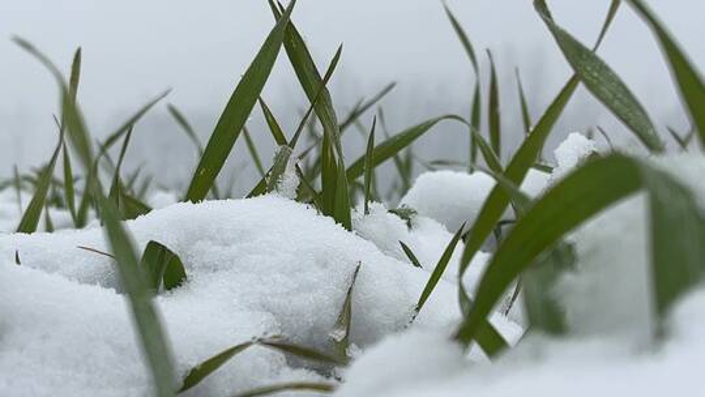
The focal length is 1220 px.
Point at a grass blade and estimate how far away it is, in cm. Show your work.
Pixel: (394, 145)
Opposite edges: (347, 174), (457, 116)
Apparent span = sqrt((457 - 347)^2 + (174 - 116)^2) = 124 px
True span ≈ 5.5 cm
Distance = focal length * true span / apparent span = 1220 * 5.5 / 124 = 54.1 cm
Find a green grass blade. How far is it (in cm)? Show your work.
Pixel: (119, 247)
Opposite edges: (22, 41), (171, 393)
Apparent span = sqrt((171 - 22)^2 + (393 - 41)^2) = 382 px
True span ≈ 10.8 cm
Distance = focal length * true span / apparent span = 1220 * 10.8 / 382 = 34.5 cm
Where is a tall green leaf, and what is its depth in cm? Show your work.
Pixel: (494, 109)
Opposite edges: (488, 50), (499, 157)
Apparent span = sqrt((499 - 488)^2 + (157 - 50)^2) = 108 px
True span ≈ 6.6 cm
Distance = focal length * true span / apparent span = 1220 * 6.6 / 108 = 74.6 cm
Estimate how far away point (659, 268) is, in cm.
31.8
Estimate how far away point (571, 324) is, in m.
0.338
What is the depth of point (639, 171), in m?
0.319
